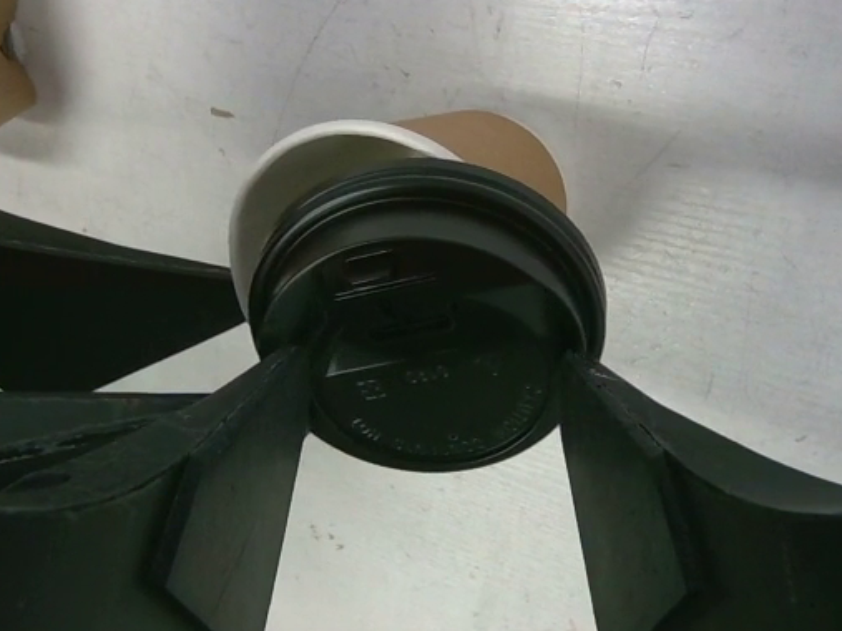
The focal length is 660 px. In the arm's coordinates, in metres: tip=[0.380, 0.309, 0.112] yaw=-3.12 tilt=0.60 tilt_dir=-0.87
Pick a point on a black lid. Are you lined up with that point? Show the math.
Black lid: at (437, 286)
Where the gripper would land if lowered straight down: (430, 362)
Gap right in the picture ~ 0.002 m
Gap up in the picture ~ 0.020 m
Picture right, in the arm's axes = (cos(yaw), sin(yaw)) = (cos(-3.12), sin(-3.12)) = (-1.000, -0.022)
Picture up, in the arm's axes = (-sin(yaw), cos(yaw)) = (0.022, -1.000)
Move = gap right * picture right + gap up * picture up = 0.002 * (-1.000, -0.022) + 0.020 * (0.022, -1.000) = (-0.002, -0.020) m
New position = tip + move = (0.380, 0.309) + (-0.002, -0.020) = (0.378, 0.289) m
Length of the move = sqrt((-0.002)**2 + (-0.020)**2) = 0.02010 m
Lined up (within 0.02 m)? 0.02010 >= 0.02, so no
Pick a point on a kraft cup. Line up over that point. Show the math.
Kraft cup: at (331, 150)
Where the gripper would land if lowered straight down: (430, 362)
Gap right in the picture ~ -0.032 m
Gap up in the picture ~ 0.043 m
Picture right, in the arm's axes = (cos(yaw), sin(yaw)) = (cos(-3.12), sin(-3.12)) = (-1.000, -0.022)
Picture up, in the arm's axes = (-sin(yaw), cos(yaw)) = (0.022, -1.000)
Move = gap right * picture right + gap up * picture up = -0.032 * (-1.000, -0.022) + 0.043 * (0.022, -1.000) = (0.033, -0.042) m
New position = tip + move = (0.380, 0.309) + (0.033, -0.042) = (0.413, 0.267) m
Length of the move = sqrt(0.033**2 + (-0.042)**2) = 0.053 m
Lined up to begin with (within 0.02 m)? 0.053 >= 0.02, so no
